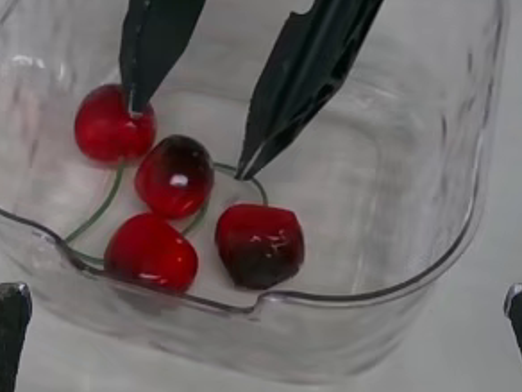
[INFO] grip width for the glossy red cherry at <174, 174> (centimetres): 2.8
